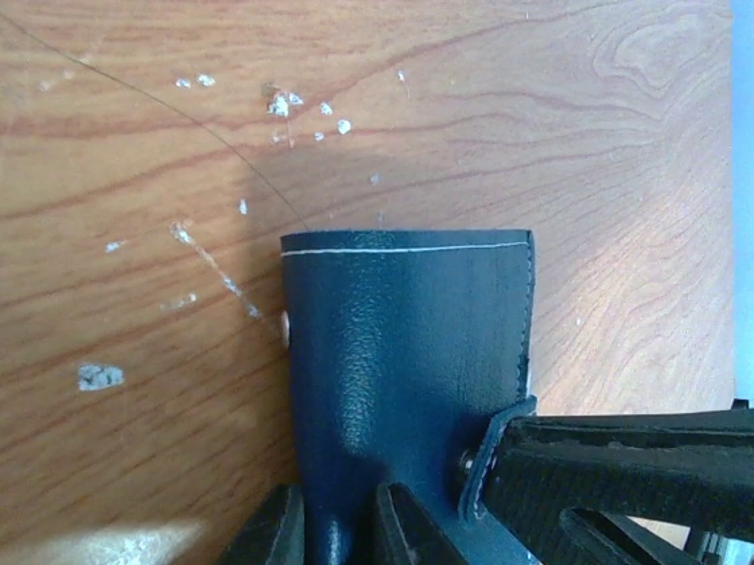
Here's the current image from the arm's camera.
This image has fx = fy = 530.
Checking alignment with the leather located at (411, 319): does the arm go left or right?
right
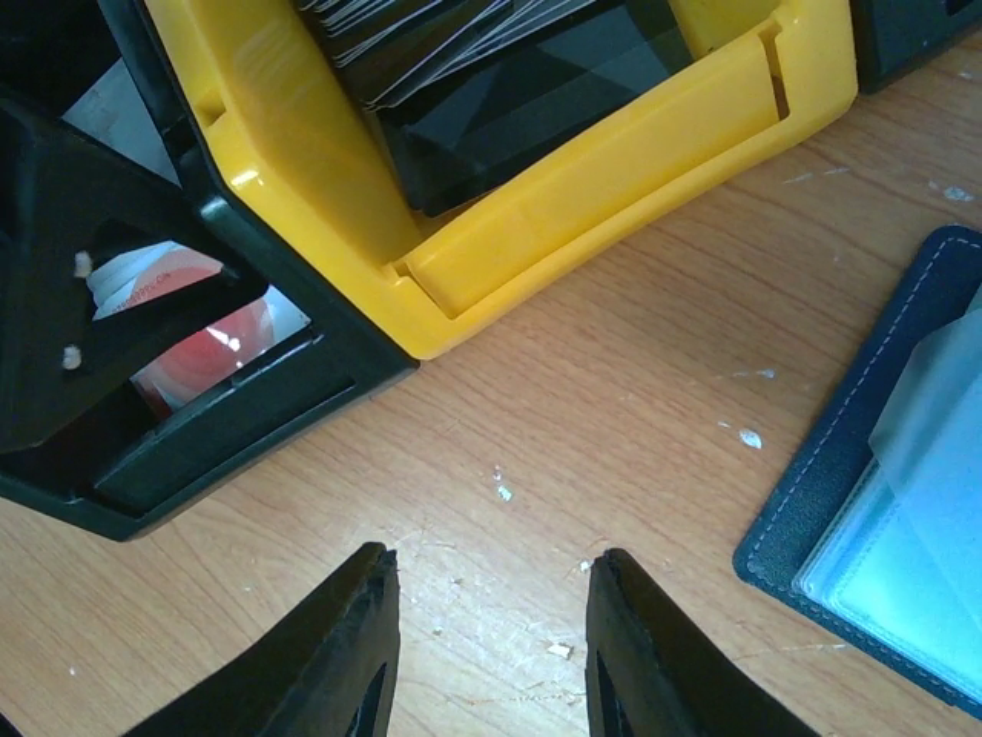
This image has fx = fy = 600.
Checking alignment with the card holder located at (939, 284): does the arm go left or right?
right
